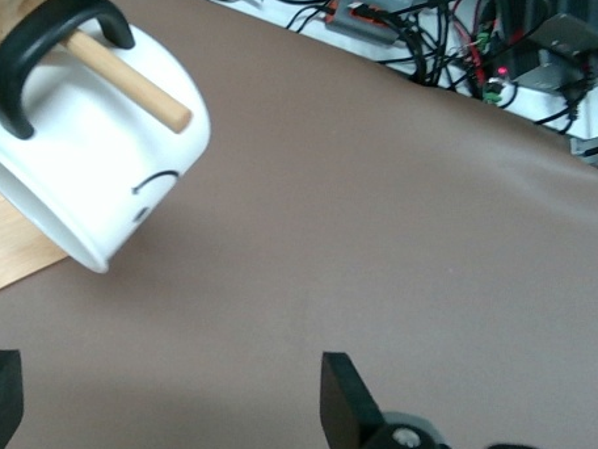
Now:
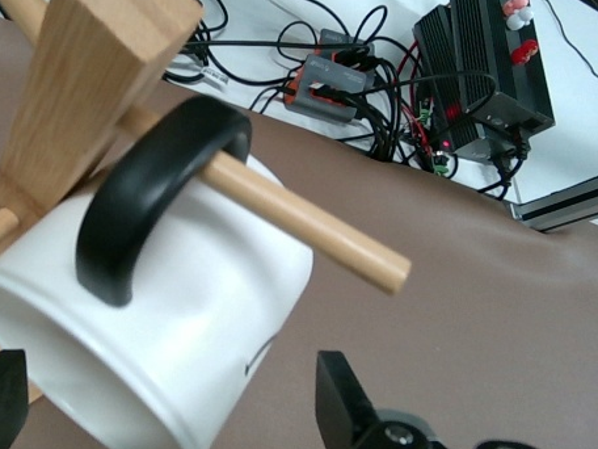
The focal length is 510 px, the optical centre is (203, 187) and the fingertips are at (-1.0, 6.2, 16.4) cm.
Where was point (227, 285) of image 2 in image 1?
[107, 131]
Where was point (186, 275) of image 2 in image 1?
[75, 122]
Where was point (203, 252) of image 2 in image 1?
[89, 108]
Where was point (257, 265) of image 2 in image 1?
[131, 120]
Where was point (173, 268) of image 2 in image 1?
[66, 118]
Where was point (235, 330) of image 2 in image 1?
[116, 161]
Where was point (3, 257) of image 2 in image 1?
out of view
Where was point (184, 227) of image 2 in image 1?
[75, 91]
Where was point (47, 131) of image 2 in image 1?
out of view
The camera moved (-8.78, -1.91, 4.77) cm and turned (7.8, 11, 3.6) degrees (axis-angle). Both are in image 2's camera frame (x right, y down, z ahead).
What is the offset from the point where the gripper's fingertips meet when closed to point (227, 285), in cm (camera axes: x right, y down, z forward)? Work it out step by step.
In image 1: (107, 131)
Lens distortion: small
With the camera's turn undone = (107, 131) rotated by (-7.8, -11, -3.6) degrees = (0, 209)
Disparity in x = 0 − 227 = -227 px
Pixels from centre = 0 − 203 = -203 px
Depth = (focal length × move right − pixels from centre × move ahead) / disparity = (510 × (-8.78) − (-203) × 4.77) / (-227) = (-4477.8 − (-968.31)) / (-227) = -3509.49 / (-227) = 15.5 cm
Right of the camera = (x − centre x) × depth / focal length = (227 − 203) × 15.5 / 510 = 0.7 cm
Down from the camera = (y − centre y) × depth / focal length = (285 − 187) × 15.5 / 510 = 3.0 cm
From the fingertips = (right, down, depth) − fingertips = (0.7, 3.0, 15.5) − (-1.0, 6.2, 16.4) = (1.7, -3.2, -0.9) cm
Would the fingertips close on that exact spot? no
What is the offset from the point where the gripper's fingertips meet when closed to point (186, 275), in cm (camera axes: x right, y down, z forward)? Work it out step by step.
In image 1: (75, 122)
Lens distortion: small
With the camera's turn undone = (75, 122) rotated by (-7.8, -11, -3.6) degrees = (-36, 202)
Disparity in x = -36 − 186 = -222 px
Pixels from centre = -36 − 203 = -239 px
Depth = (focal length × move right − pixels from centre × move ahead) / disparity = (510 × (-8.78) − (-239) × 4.77) / (-222) = (-4477.8 − (-1140.03)) / (-222) = -3337.77 / (-222) = 15.0 cm
Right of the camera = (x − centre x) × depth / focal length = (186 − 203) × 15.0 / 510 = -0.5 cm
Down from the camera = (y − centre y) × depth / focal length = (275 − 187) × 15.0 / 510 = 2.6 cm
From the fingertips = (right, down, depth) − fingertips = (-0.5, 2.6, 15.0) − (-1.0, 6.2, 16.4) = (0.5, -3.6, -1.4) cm
Would the fingertips close on that exact spot? no
